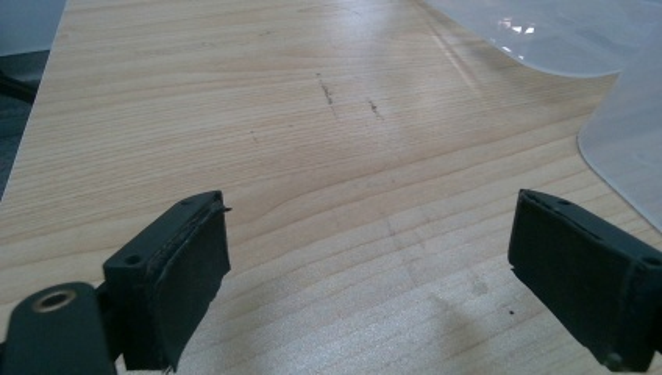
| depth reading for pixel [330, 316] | 15.9 cm |
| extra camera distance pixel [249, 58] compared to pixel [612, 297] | 22.2 cm |
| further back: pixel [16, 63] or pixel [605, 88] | Pixel [16, 63] |
